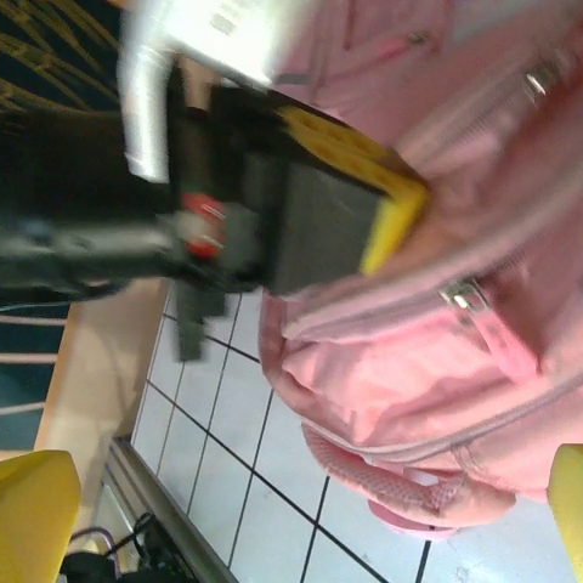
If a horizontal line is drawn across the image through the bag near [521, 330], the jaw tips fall below it.
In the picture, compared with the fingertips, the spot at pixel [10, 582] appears lower.
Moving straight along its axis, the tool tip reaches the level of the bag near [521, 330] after 7.8 centimetres.
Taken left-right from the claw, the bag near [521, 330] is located 7.6 centimetres to the right.
